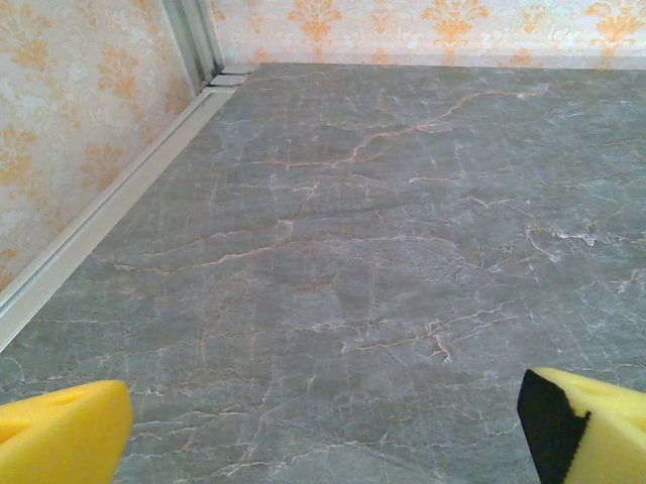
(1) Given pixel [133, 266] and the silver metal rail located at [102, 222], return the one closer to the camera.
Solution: Pixel [133, 266].
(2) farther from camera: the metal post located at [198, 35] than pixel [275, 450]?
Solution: Yes.
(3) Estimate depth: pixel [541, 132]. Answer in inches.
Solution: 11.6 in.
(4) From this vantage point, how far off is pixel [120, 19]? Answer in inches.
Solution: 15.0 in.
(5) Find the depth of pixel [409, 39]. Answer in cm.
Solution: 41.0 cm.
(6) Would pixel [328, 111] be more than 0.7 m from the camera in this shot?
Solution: No.
